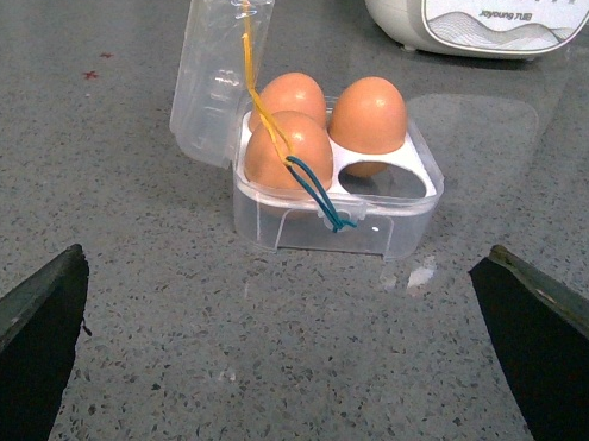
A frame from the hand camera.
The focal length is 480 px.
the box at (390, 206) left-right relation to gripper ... right
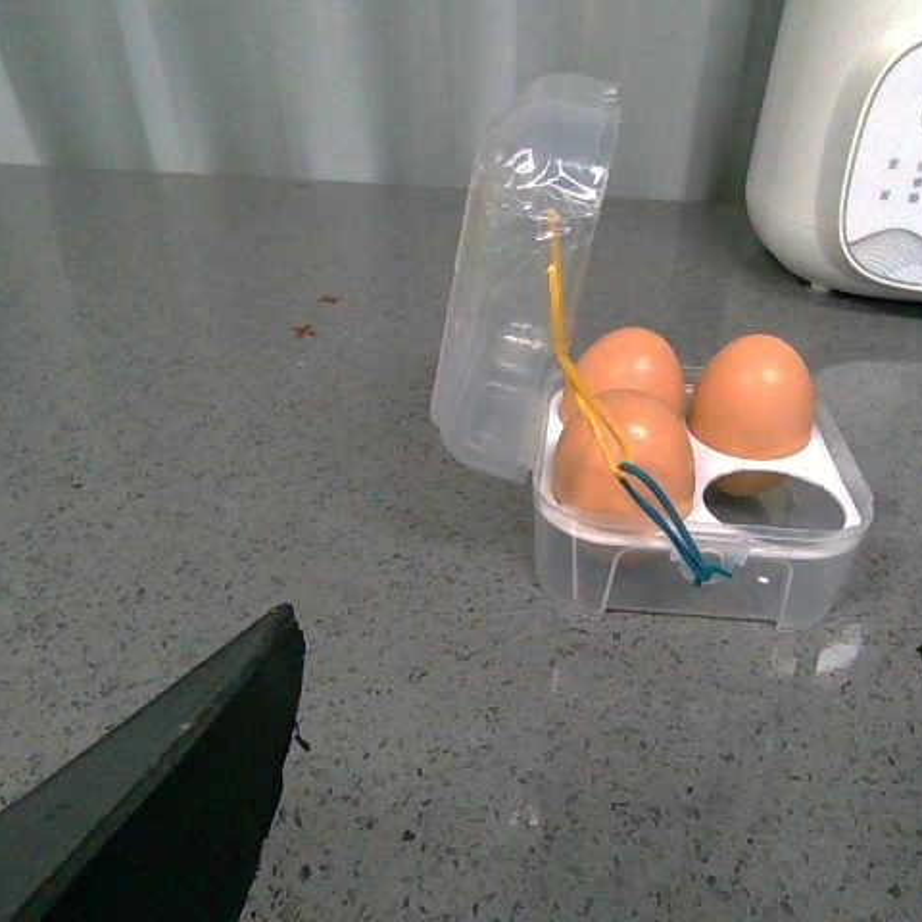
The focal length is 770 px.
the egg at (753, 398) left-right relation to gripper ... right
